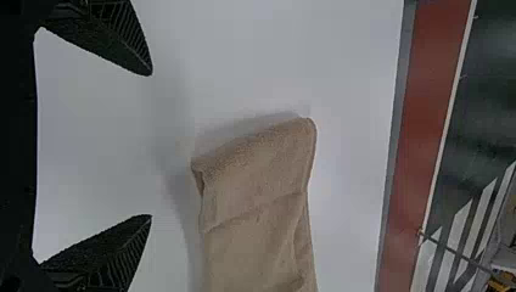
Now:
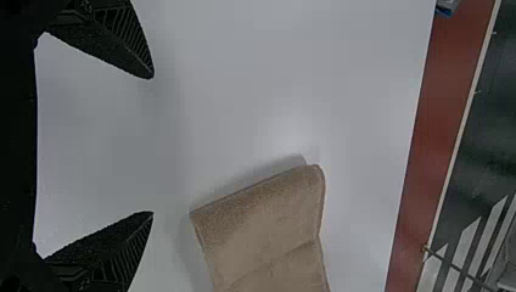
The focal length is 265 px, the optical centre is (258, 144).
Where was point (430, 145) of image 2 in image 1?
[419, 130]
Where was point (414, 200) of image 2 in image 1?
[406, 185]
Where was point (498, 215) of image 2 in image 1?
[489, 197]
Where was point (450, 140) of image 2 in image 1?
[439, 125]
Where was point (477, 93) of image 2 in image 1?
[462, 77]
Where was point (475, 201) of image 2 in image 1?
[465, 185]
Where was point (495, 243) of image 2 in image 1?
[488, 225]
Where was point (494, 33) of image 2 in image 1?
[476, 17]
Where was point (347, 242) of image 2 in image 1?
[335, 215]
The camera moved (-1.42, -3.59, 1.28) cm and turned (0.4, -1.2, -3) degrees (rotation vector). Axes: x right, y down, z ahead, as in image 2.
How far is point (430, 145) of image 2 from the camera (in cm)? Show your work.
Match in image 1: (419, 130)
Lens distortion: small
Corrected for the turn = (419, 130) rotated by (-0.4, 1.2, 3) degrees = (427, 140)
Shift in y = 140 - 145 = -5 px, too small to triangulate
Depth ≈ 231.8 cm
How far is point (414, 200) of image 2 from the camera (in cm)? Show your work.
Match in image 1: (406, 185)
Lens distortion: small
Corrected for the turn = (406, 185) rotated by (-0.4, 1.2, 3) degrees = (411, 195)
Shift in y = 195 - 200 = -5 px, too small to triangulate
Depth ≈ 251.5 cm
